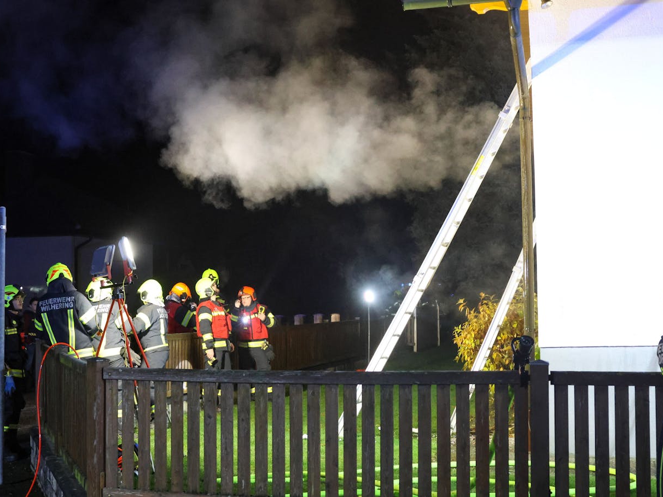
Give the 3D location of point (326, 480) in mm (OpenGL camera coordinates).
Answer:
(-29, -1441, -4443)

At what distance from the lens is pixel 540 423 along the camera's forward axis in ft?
14.1

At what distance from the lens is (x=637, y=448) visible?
169 inches

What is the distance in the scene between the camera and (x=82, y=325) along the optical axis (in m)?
6.76

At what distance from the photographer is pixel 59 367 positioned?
5858 mm

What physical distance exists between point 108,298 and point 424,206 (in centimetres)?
1092

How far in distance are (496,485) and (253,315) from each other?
6.89 meters

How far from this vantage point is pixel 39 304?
267 inches

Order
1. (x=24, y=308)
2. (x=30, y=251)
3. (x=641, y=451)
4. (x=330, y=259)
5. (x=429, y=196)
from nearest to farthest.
1. (x=641, y=451)
2. (x=24, y=308)
3. (x=429, y=196)
4. (x=30, y=251)
5. (x=330, y=259)

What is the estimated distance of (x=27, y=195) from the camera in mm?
27550

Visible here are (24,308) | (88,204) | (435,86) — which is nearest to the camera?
(24,308)

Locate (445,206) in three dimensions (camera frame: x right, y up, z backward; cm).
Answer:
(266, 97, -1680)

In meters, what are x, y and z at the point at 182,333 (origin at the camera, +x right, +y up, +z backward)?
(-2.35, -1.34, -11.23)

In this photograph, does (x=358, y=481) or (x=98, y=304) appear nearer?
(x=358, y=481)

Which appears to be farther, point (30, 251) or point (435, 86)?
point (30, 251)

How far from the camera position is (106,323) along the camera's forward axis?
6414 mm

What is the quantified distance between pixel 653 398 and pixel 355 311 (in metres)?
30.7

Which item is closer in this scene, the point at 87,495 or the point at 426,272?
the point at 87,495

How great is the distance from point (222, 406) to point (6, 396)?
411 cm

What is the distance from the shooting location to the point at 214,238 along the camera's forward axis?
35.6 metres

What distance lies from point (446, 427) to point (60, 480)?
9.75 feet

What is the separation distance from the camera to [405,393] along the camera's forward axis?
4359mm

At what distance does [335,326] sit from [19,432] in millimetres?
9174
